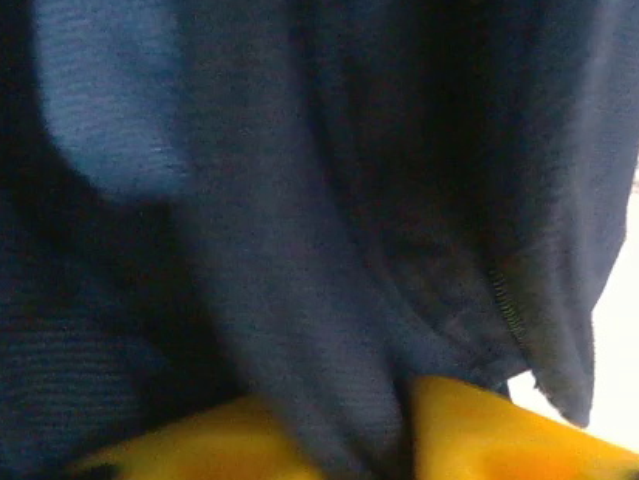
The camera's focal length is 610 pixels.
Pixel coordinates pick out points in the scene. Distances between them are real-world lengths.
What is the distance between the spot at (387,471) and the spot at (330,432), measured point to point?
My estimate is 1.2 cm.
The spot at (81,144) is how far from the camera?
Roughly 7.8 cm.
Which is the closer of the two, the spot at (625,285) or the spot at (259,183)?
Should be the spot at (259,183).
